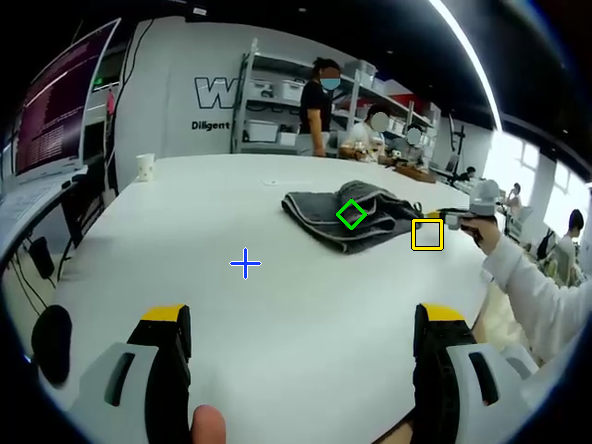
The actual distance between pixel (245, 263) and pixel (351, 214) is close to 177 millimetres.
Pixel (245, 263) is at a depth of 249 millimetres.
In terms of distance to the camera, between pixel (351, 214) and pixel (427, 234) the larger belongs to pixel (427, 234).
